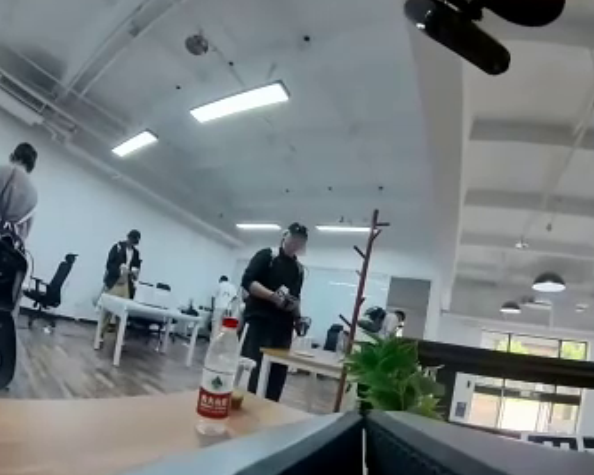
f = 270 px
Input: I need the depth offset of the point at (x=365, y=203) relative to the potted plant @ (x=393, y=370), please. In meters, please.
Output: 5.27
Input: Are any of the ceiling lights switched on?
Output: Yes, several are lit.
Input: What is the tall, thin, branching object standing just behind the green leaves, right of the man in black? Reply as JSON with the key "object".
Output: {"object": "coat rack"}
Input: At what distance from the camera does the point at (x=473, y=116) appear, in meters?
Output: 2.84
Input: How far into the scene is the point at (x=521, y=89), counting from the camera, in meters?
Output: 2.19
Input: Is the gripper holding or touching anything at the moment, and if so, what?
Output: No gripper can be clearly made out in this view, and nothing appears to be held by one.
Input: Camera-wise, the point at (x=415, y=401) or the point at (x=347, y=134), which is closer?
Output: point at (x=415, y=401)
